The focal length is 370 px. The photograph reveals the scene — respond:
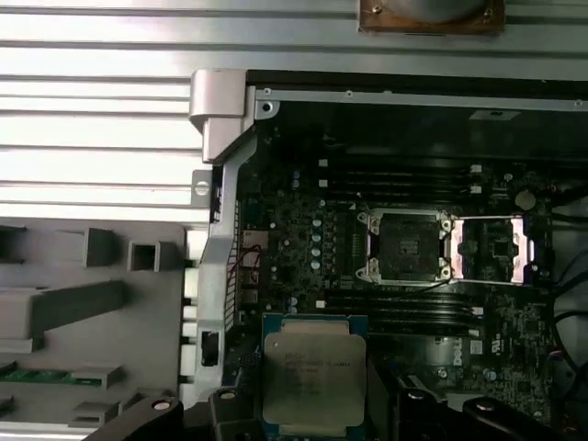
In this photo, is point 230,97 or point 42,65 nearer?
point 230,97

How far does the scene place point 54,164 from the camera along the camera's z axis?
15.66 inches

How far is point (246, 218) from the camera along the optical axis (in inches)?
14.18

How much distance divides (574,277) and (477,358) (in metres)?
0.13

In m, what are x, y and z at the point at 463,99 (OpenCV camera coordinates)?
(0.104, -0.076, 0.220)

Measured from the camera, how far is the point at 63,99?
15.89 inches

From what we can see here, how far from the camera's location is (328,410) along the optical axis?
0.15 metres

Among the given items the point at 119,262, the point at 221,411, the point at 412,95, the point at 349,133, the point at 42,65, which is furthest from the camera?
the point at 42,65

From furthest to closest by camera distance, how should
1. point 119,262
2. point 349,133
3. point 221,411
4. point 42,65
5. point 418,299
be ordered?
point 42,65
point 119,262
point 418,299
point 349,133
point 221,411

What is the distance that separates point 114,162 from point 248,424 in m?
0.38

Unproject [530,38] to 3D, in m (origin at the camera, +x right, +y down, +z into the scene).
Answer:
(0.263, -0.205, 0.398)

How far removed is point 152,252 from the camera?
0.37 m

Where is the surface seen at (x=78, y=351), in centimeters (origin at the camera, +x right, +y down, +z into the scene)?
(-22.1, 13.2, 37.4)

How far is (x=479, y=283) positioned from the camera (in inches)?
14.08

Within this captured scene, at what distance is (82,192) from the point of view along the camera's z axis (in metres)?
0.40

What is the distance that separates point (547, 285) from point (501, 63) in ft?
0.79

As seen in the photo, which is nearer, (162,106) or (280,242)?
(280,242)

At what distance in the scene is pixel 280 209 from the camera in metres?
0.37

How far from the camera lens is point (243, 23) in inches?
15.98

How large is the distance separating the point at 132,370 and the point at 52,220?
0.18 meters

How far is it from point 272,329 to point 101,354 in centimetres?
30.3

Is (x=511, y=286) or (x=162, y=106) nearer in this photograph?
(x=511, y=286)

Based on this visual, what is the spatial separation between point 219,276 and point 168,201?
208 mm
